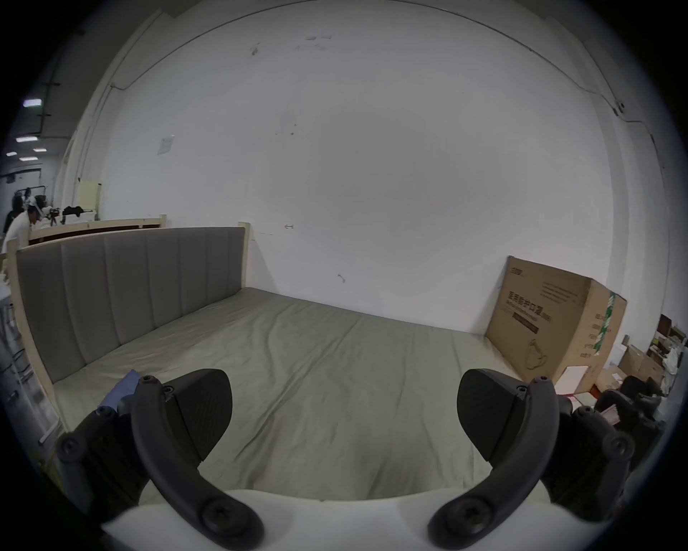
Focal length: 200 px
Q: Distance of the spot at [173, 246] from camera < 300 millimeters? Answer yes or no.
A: No
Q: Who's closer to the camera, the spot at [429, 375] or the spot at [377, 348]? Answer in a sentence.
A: When the spot at [429, 375] and the spot at [377, 348] are compared by distance to the camera, the closer is the spot at [429, 375].
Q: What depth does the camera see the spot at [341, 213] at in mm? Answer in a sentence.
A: The spot at [341, 213] appears at a camera distance of 1021 millimeters.
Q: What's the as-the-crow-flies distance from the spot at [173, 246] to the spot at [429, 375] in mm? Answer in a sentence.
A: Between the spot at [173, 246] and the spot at [429, 375], the distance is 1038 millimeters.
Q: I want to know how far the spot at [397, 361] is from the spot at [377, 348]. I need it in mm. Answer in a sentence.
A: Going straight from the spot at [397, 361] to the spot at [377, 348] covers 102 millimeters.
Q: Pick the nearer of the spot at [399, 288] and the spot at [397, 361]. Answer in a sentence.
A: From the camera's viewpoint, the closer of the spot at [399, 288] and the spot at [397, 361] is the spot at [397, 361].
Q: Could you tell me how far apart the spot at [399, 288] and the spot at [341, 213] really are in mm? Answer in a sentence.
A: Going straight from the spot at [399, 288] to the spot at [341, 213] covers 502 millimeters.
